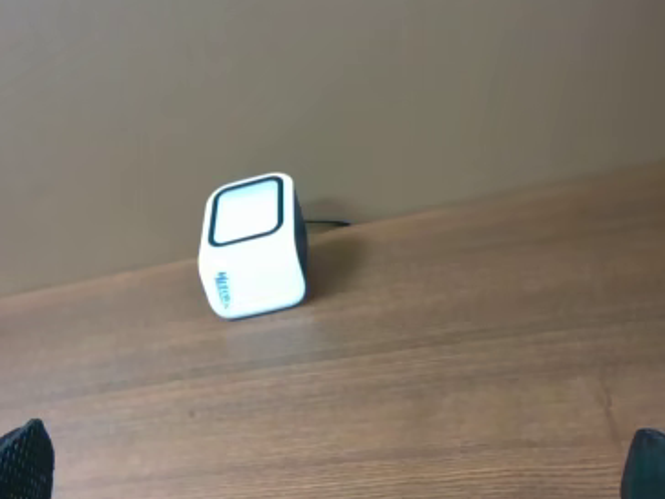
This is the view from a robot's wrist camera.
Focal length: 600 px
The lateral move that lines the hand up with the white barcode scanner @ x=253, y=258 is 7.6 centimetres left.
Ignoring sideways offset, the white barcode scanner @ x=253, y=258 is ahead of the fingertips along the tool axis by 38.4 centimetres.
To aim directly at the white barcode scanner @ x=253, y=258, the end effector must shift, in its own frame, down.
